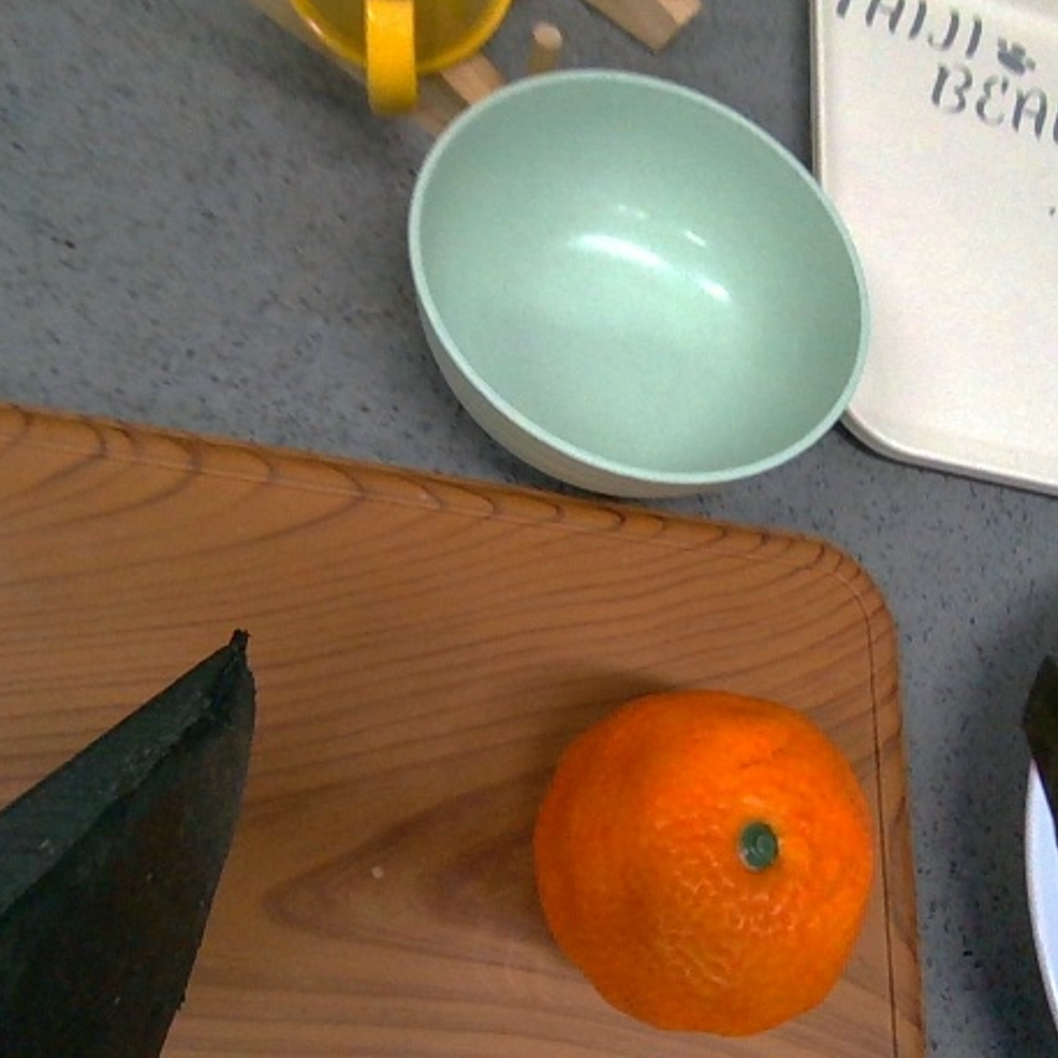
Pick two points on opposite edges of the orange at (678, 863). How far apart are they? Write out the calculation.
Physical span ≈ 7.3 cm
Edges: (535, 863), (873, 863)
Span in pixels = 873 - 535 = 338 px
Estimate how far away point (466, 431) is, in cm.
29.0
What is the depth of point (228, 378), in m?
0.274
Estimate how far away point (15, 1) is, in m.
0.308
